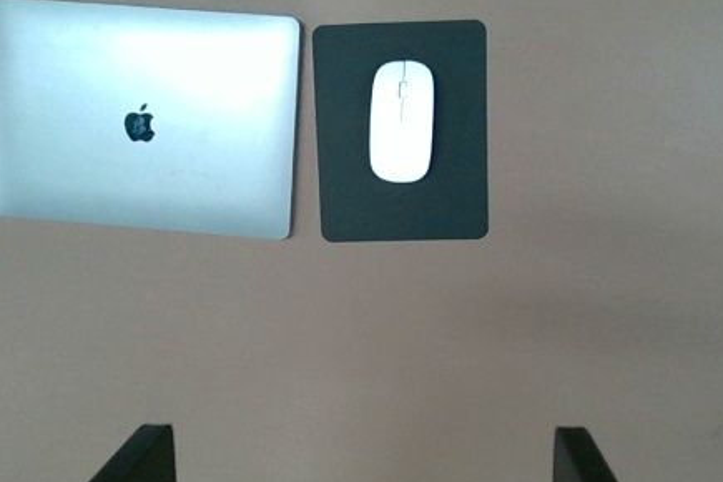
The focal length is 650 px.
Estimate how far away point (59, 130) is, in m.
0.631
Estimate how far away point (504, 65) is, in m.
0.610
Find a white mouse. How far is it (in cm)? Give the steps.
Pixel: (404, 92)
Opposite edges: (401, 62), (401, 181)
Span in pixels = 181 − 62 = 119 px
Actual span ≈ 11.2 cm
Distance from the camera = focal length × actual span ÷ span in pixels = 650 × 11.2 ÷ 119 = 61.2 cm
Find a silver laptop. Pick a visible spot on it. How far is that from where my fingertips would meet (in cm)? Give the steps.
Where the fingertips would meet: pixel (363, 460), depth ≈ 16.4 cm
Silver laptop: pixel (135, 117), depth ≈ 62.4 cm
Ahead = object depth − fingertip depth = 62.4 − 16.4 = 46.0 cm
Right of the fingertips ≈ -25.1 cm
Down from the fingertips ≈ -15.9 cm
Total distance = √(ahead² + right² + down²) = √(46.0² + (-25.1)² + (-15.9)²) = 54.8 cm
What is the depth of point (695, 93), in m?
0.608
